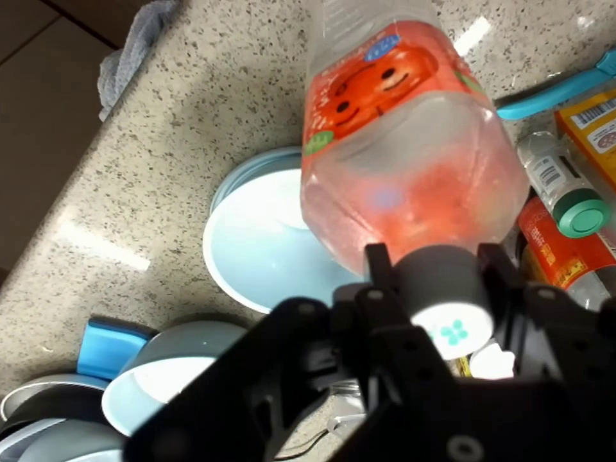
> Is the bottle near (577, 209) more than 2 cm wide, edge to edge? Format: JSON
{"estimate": true}
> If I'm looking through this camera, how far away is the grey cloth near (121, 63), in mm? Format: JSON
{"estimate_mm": 469}
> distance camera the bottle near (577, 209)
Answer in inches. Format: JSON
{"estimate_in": 14.9}
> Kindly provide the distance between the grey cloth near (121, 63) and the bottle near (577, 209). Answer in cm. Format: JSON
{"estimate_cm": 44.7}
